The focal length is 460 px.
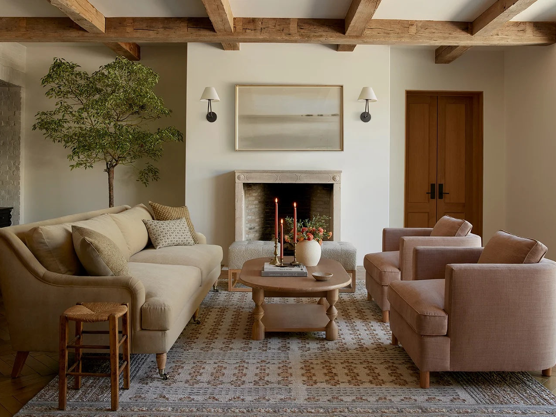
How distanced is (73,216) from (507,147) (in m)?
5.58

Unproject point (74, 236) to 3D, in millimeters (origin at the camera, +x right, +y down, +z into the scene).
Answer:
(-1199, 168, 2755)

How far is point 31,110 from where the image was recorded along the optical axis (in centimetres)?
642

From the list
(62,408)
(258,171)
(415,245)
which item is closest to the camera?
(62,408)

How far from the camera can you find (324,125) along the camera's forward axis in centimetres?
582

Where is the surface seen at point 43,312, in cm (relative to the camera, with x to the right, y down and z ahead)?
(-129, 57, 257)

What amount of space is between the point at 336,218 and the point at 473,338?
338 centimetres

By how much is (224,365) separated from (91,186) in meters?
4.48

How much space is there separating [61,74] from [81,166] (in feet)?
4.20

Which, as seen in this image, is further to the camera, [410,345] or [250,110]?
[250,110]

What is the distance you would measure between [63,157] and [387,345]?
5.25m

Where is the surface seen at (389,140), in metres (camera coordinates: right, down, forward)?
(1.48, -0.90, 6.11)

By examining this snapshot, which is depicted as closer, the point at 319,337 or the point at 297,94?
the point at 319,337

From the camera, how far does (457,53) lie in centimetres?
584

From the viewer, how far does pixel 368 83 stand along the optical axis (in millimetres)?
5794

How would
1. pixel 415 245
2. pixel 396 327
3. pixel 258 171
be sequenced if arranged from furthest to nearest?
pixel 258 171
pixel 415 245
pixel 396 327

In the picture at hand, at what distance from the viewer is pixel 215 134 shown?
584cm

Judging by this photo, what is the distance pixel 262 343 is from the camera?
317cm

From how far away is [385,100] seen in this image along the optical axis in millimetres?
5793

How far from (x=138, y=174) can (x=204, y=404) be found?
15.2 feet

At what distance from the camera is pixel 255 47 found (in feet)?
19.0

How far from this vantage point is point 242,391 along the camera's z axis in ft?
7.96

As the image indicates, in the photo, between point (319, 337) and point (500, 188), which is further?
point (500, 188)
